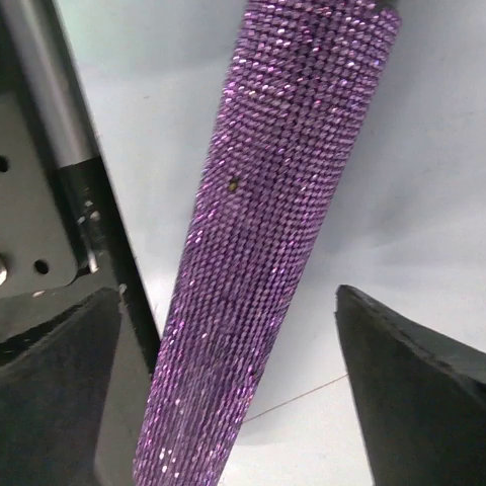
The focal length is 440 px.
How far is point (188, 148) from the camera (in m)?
0.156
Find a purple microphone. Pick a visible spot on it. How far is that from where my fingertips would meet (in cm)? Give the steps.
Where the fingertips would meet: pixel (226, 295), depth ≈ 14.9 cm
Purple microphone: pixel (312, 48), depth ≈ 10.4 cm
Ahead = object depth − fingertip depth = 10.4 − 14.9 = -4.5 cm
Right of the fingertips ≈ 2.1 cm
Down from the fingertips ≈ -6.4 cm
Distance = √(ahead² + right² + down²) = √((-4.5)² + 2.1² + (-6.4)²) = 8.1 cm
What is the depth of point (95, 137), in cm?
16.0
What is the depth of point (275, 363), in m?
0.181
